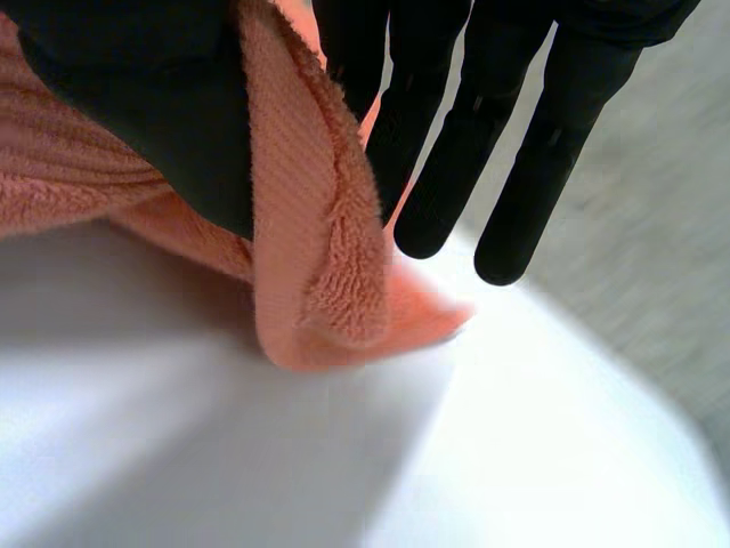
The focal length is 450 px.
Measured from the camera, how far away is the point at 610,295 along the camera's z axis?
48.2 cm

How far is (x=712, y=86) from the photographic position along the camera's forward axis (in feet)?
1.290

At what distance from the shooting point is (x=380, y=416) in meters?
0.202

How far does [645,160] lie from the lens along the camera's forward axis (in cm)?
43.2

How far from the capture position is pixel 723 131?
0.398 m

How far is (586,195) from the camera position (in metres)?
0.465

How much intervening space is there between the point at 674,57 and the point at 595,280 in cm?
22.0

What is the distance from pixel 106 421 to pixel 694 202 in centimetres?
50.1

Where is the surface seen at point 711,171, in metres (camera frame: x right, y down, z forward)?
(0.323, -0.091, 0.411)

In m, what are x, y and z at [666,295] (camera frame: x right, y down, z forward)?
(0.314, 0.026, 0.458)

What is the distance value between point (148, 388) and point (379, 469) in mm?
92

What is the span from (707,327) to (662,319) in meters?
0.039

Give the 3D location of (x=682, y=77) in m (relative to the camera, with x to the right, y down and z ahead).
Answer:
(0.289, -0.173, 0.399)

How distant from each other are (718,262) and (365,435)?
425 millimetres

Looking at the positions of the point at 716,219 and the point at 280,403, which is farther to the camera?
the point at 716,219

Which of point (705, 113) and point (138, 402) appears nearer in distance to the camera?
point (138, 402)

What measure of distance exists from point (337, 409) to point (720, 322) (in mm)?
444

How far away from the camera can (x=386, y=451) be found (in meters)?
0.188

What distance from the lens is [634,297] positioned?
18.59 inches

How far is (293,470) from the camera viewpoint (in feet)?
0.512

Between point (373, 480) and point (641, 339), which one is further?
point (641, 339)
